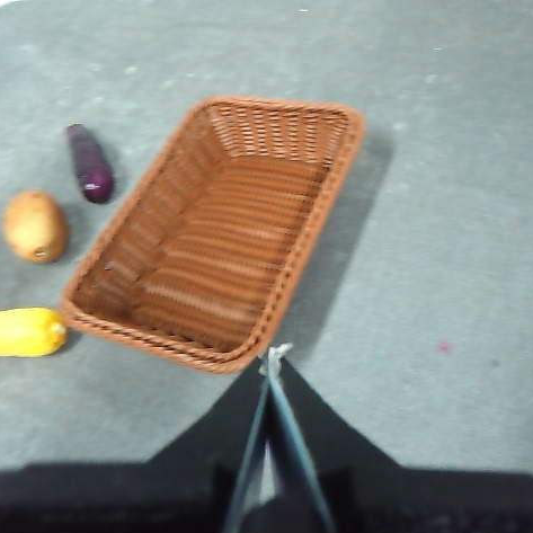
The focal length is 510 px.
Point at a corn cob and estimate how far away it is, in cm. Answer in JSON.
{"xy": [3, 334], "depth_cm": 44.1}
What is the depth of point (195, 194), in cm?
52.6
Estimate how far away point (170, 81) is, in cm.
67.8
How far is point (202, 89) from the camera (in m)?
0.656
